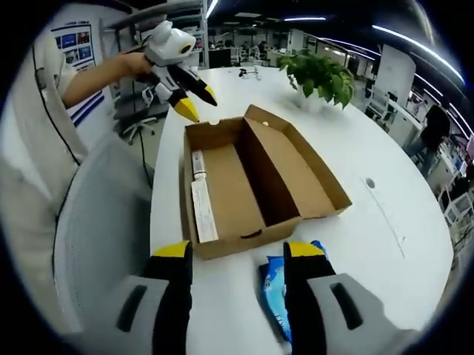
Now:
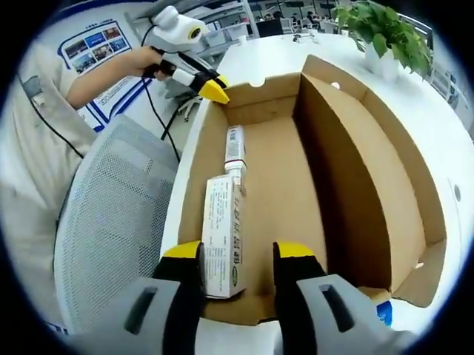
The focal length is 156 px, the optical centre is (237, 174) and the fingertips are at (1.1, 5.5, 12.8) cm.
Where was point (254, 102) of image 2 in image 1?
[210, 134]
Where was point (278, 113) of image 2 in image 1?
[226, 143]
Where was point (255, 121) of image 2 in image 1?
[210, 148]
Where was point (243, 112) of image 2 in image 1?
[202, 141]
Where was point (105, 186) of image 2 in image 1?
[96, 190]
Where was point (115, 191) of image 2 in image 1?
[103, 195]
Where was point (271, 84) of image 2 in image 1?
[223, 124]
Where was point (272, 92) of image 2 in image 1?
[223, 129]
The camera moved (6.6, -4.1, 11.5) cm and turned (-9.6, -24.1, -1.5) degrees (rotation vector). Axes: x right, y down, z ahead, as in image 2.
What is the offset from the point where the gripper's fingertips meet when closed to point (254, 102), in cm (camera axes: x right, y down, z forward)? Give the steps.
Match in image 1: (210, 134)
Lens distortion: too large to triangulate
Estimated depth ~ 24.6 cm
Right of the camera ~ 2.9 cm
Down from the camera ~ -12.4 cm
Offset = (right, down, depth) - fingertips = (2.9, -12.4, 24.6) - (1.1, 5.5, 12.8) = (1.8, -17.9, 11.8) cm
Is that point where the fingertips would close? no
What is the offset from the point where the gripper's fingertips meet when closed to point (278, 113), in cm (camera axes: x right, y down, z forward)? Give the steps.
Match in image 1: (226, 143)
Lens distortion: too large to triangulate
Estimated depth ~ 26.1 cm
Right of the camera ~ 7.5 cm
Down from the camera ~ -11.1 cm
Offset = (right, down, depth) - fingertips = (7.5, -11.1, 26.1) - (1.1, 5.5, 12.8) = (6.4, -16.6, 13.3) cm
Is that point where the fingertips would close? no
